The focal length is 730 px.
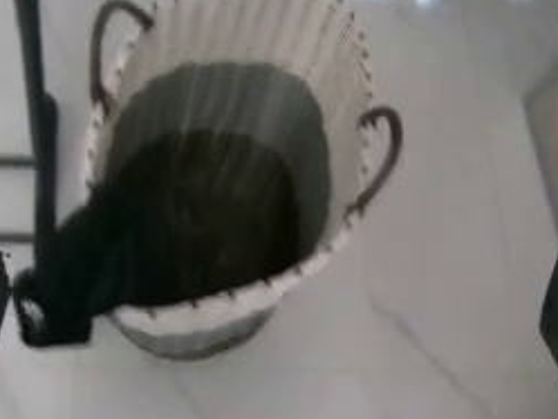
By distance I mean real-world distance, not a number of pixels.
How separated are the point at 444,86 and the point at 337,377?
0.670 metres

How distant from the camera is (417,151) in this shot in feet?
4.796

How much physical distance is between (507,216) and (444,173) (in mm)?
147

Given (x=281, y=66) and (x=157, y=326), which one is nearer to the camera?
(x=157, y=326)

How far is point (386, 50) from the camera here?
61.21 inches

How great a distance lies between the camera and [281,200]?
3.927 feet

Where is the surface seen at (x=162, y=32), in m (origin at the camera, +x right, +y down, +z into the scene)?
(-0.148, -0.219, 0.929)

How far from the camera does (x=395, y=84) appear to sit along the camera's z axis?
4.994ft

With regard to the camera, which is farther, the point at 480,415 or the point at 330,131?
the point at 480,415

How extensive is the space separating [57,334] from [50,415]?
1.353 feet

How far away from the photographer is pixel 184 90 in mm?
1076

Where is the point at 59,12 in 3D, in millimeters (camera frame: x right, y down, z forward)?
(-414, -366, 1378)

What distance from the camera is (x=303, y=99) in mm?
1092

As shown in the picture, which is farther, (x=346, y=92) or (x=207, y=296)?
(x=207, y=296)

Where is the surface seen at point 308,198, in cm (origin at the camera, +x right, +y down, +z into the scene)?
(3.9, -1.4, 109.2)

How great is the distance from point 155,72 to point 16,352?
479mm

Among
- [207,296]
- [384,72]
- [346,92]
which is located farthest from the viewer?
[384,72]

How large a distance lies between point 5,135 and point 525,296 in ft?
3.232

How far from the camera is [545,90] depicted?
5.091 feet

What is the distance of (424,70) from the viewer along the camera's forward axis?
1.556m

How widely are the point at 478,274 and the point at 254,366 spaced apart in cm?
47.2

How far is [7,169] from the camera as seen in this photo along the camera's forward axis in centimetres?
121.8

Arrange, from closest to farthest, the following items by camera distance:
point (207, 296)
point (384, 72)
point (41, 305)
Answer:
1. point (41, 305)
2. point (207, 296)
3. point (384, 72)
